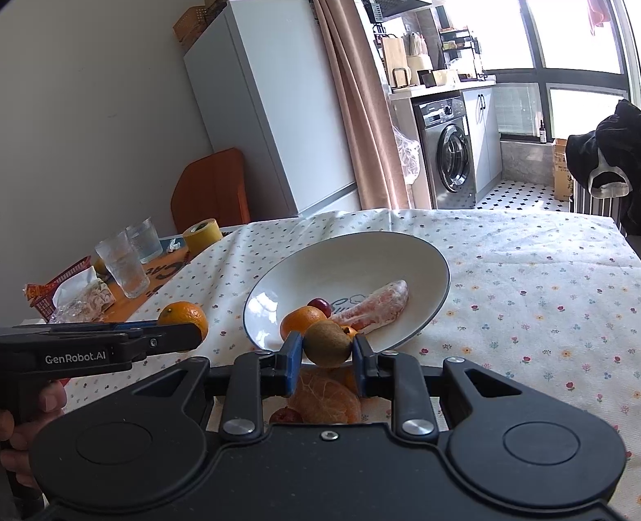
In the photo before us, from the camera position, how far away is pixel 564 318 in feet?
0.677

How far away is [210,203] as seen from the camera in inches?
47.34

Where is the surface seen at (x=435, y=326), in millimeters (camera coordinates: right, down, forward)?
(105, 60, 260)

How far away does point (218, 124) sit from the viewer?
119.2 centimetres

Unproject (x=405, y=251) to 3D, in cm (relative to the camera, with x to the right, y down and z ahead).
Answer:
(9.5, -1.0, 33.0)

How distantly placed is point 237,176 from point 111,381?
0.936 metres

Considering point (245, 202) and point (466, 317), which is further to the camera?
point (245, 202)

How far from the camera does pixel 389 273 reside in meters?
0.332

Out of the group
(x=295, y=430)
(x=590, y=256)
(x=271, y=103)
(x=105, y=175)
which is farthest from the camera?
(x=105, y=175)

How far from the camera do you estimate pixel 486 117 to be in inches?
77.00

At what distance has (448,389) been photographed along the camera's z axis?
0.252ft

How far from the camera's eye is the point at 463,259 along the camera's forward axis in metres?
0.334

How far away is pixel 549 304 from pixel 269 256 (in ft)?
1.313

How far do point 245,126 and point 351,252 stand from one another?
91.2 cm

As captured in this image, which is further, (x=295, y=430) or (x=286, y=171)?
(x=286, y=171)

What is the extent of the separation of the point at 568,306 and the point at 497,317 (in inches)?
3.02

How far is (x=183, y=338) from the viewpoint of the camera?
175 mm

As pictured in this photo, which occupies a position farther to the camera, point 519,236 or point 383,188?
point 383,188

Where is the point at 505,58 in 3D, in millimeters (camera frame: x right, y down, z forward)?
(1550, -1734, 1799)

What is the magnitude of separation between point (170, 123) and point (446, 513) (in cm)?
153.5

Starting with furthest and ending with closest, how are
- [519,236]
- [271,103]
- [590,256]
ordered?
1. [271,103]
2. [519,236]
3. [590,256]

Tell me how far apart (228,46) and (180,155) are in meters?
0.591

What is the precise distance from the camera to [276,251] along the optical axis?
0.498 meters
